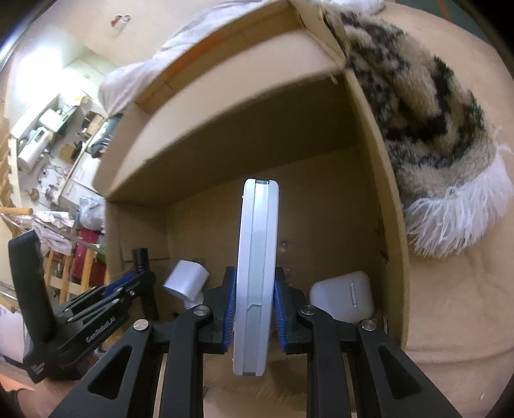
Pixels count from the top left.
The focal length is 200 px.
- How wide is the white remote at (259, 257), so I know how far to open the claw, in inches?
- Probably around 0.8 in.
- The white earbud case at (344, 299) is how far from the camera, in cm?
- It's 13.8 cm away.
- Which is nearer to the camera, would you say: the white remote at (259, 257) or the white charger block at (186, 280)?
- That would be the white remote.
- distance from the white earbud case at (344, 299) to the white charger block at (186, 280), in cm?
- Estimated: 16.1 cm.
